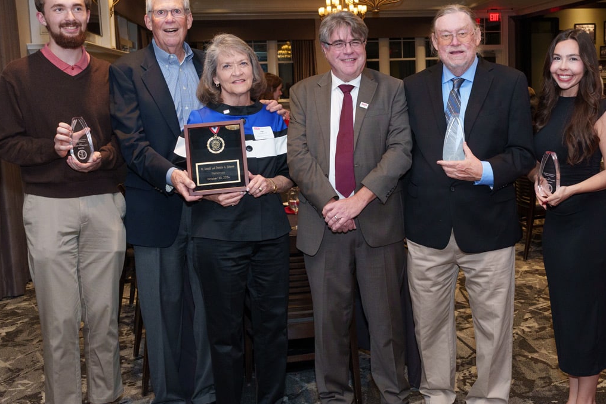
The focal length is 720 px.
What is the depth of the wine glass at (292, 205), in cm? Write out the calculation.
Opposite edges: (296, 186), (292, 229)
True span ≈ 27.1 cm
Apparent span = √((296 - 292)² + (229 - 186)²) = 43 px
Depth = focal length · true span / apparent span = 720 · 27.1 / 43 = 453.8 cm
